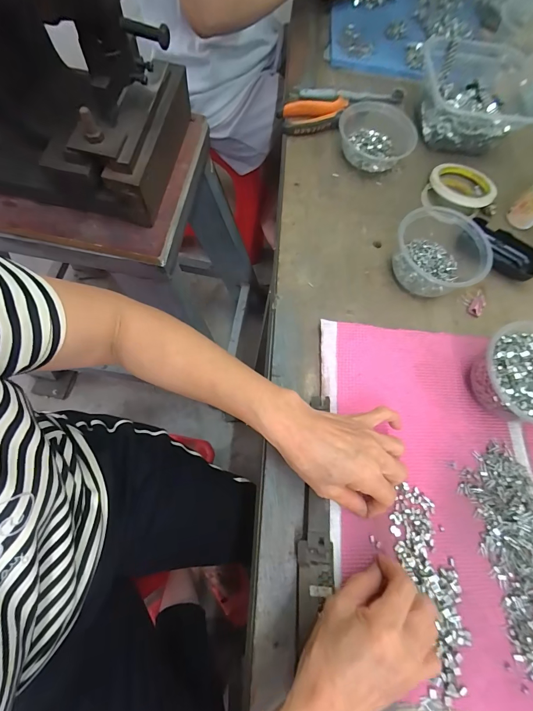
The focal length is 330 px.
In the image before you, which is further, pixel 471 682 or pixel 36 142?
pixel 36 142

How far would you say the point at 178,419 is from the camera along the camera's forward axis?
3.373 feet

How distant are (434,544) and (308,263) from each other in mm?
353

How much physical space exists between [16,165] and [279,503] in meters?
0.554

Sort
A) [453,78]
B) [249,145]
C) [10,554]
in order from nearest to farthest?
1. [10,554]
2. [453,78]
3. [249,145]

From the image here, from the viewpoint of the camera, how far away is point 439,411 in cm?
37.7

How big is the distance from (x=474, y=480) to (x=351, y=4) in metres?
0.851

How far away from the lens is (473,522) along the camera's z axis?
1.108 feet

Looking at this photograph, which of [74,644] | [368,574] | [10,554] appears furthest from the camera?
[74,644]

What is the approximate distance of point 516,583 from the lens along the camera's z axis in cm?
31.9

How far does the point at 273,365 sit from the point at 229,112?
677 mm

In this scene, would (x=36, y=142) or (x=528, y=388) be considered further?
(x=36, y=142)

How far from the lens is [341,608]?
260 mm

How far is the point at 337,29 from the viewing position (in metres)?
0.604

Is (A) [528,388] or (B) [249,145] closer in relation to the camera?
(A) [528,388]

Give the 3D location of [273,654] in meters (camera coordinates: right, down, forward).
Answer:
(0.006, 0.270, 0.293)

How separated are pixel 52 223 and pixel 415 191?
1.783 ft

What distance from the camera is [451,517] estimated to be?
338 millimetres

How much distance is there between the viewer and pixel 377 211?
479mm

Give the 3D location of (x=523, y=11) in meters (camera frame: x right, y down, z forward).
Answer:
(0.497, -0.663, 0.628)

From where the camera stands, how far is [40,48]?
1.072 feet

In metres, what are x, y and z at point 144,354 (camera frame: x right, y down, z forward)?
(-0.116, -0.001, 0.308)

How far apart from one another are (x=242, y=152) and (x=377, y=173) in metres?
0.463
